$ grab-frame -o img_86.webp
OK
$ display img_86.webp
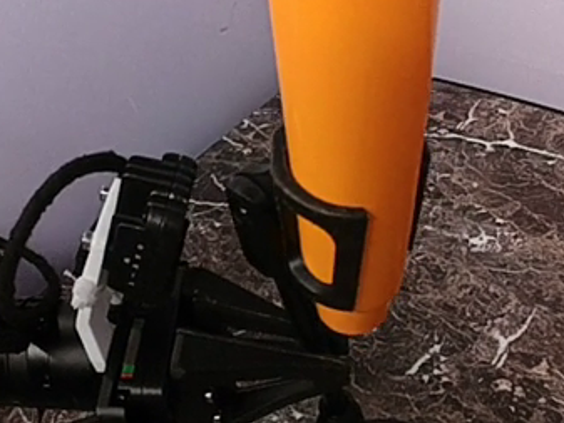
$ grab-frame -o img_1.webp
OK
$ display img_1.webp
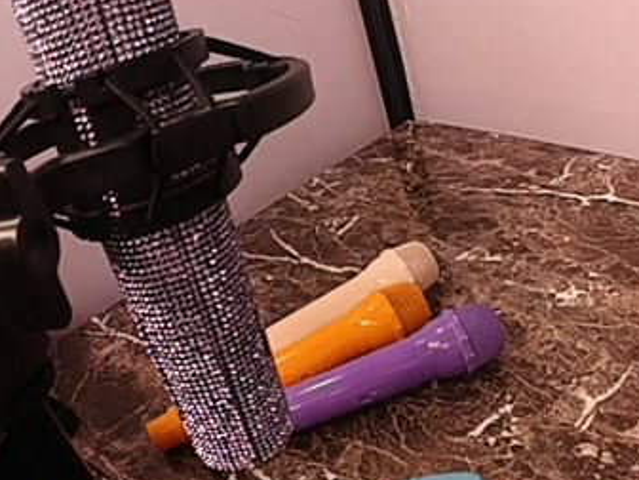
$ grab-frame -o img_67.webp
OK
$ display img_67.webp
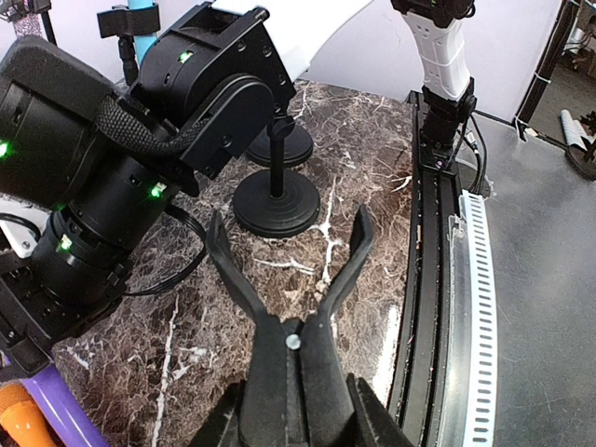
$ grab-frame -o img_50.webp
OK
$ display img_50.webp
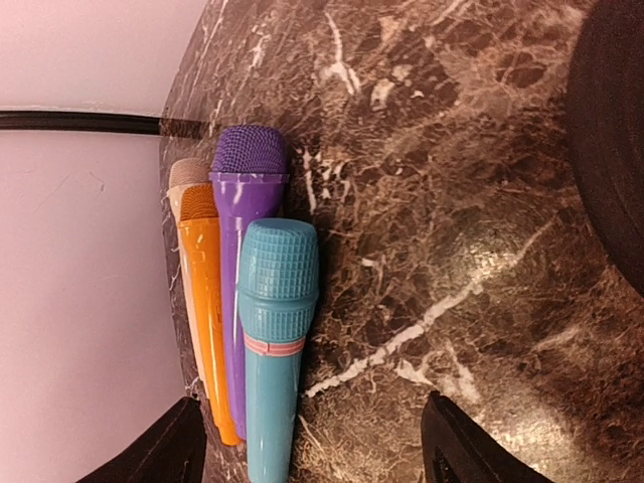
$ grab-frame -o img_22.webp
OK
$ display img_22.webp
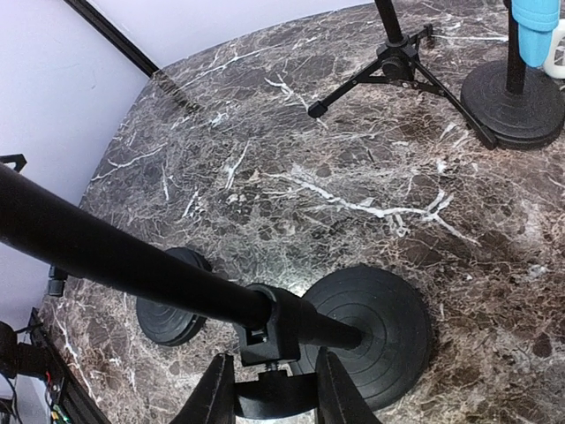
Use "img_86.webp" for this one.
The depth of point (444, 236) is 0.551 metres.
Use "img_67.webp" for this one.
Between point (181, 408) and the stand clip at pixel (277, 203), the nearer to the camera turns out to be point (181, 408).
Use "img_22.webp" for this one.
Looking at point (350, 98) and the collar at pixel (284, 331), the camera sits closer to the collar at pixel (284, 331).
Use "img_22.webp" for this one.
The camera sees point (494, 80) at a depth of 0.214 metres.
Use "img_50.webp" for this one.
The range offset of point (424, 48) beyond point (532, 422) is 0.036 metres.
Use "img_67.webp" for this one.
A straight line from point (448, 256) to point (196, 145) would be 0.358 metres long.
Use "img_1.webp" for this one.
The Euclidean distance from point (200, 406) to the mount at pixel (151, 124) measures 0.090 metres.
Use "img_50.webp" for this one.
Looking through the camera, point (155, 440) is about 0.066 metres away.
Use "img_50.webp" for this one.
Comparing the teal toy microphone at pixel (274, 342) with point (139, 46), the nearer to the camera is the teal toy microphone at pixel (274, 342).
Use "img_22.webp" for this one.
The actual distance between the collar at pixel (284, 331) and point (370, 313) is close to 0.124 metres.
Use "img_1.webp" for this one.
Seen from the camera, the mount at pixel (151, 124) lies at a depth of 0.144 metres.
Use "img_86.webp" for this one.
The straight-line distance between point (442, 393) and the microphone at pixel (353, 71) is 0.384 metres.
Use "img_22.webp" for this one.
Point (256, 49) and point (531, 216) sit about 0.490 metres from each other.
